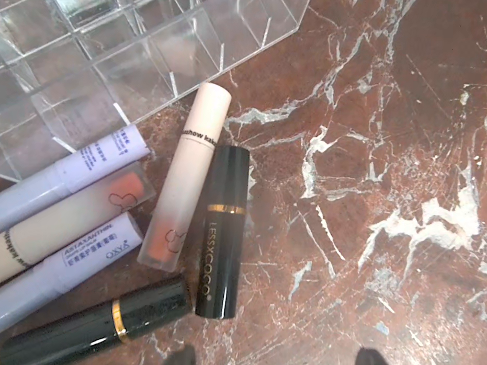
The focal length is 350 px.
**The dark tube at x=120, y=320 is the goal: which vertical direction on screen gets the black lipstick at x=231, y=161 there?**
down

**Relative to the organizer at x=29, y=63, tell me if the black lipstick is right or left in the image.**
right

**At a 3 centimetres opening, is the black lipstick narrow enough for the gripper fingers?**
yes

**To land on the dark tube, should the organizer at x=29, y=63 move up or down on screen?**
down

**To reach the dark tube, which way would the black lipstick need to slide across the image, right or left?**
left

